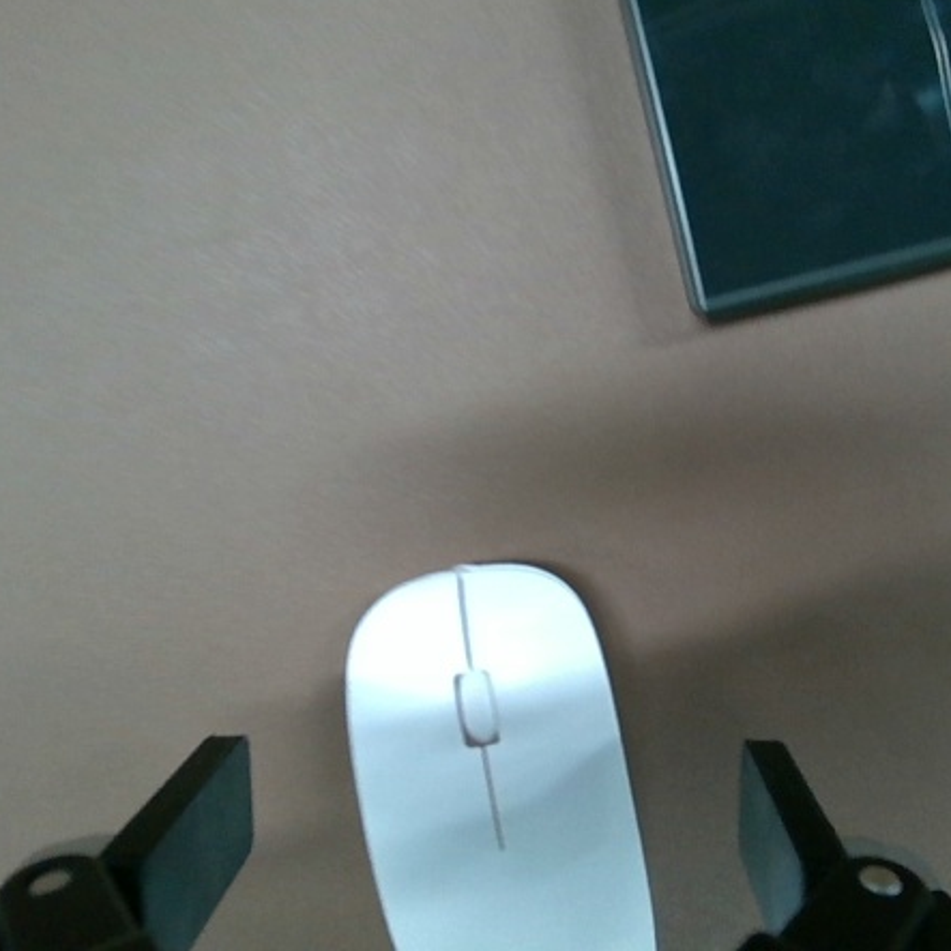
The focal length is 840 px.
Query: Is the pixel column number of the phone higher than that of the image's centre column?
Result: yes
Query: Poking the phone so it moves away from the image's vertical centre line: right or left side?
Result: left
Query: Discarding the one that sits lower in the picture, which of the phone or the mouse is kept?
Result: the phone
